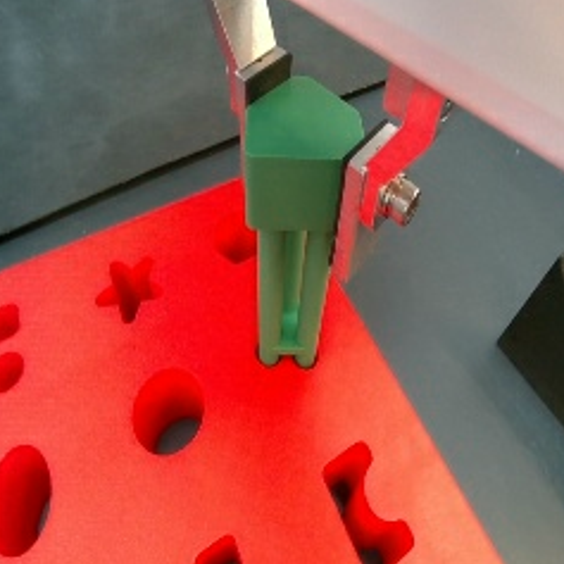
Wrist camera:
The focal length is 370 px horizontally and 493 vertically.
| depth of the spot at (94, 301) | 21 cm |
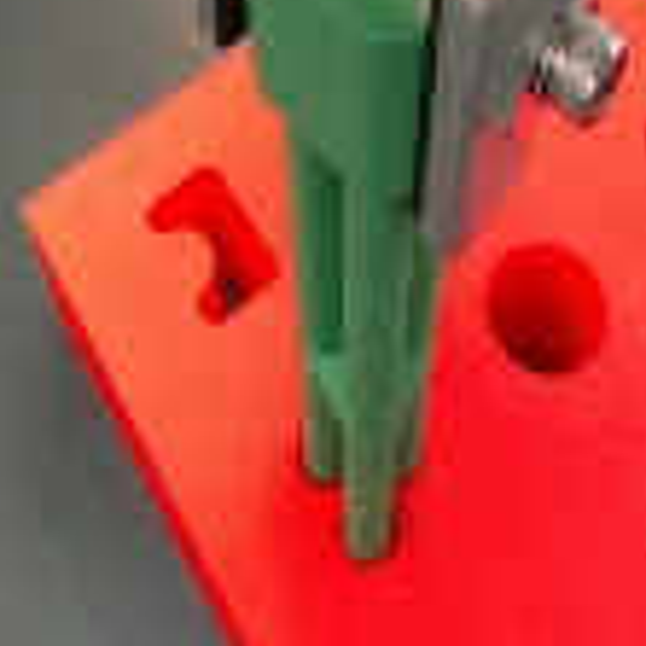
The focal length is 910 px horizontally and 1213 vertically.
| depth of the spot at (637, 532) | 24 cm |
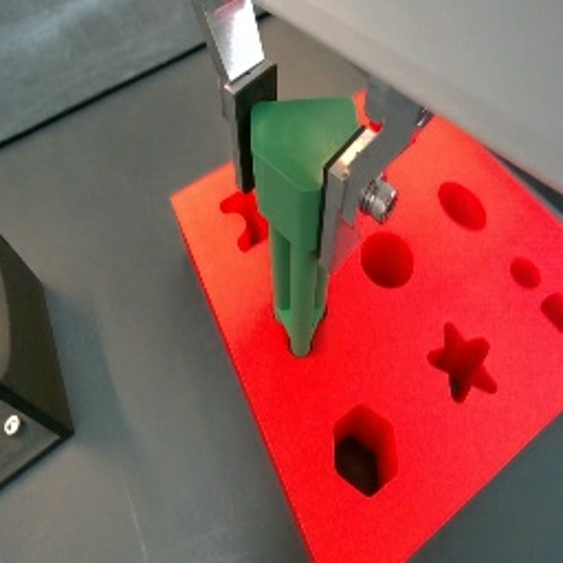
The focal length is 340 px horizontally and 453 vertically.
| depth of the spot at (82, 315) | 28 cm |
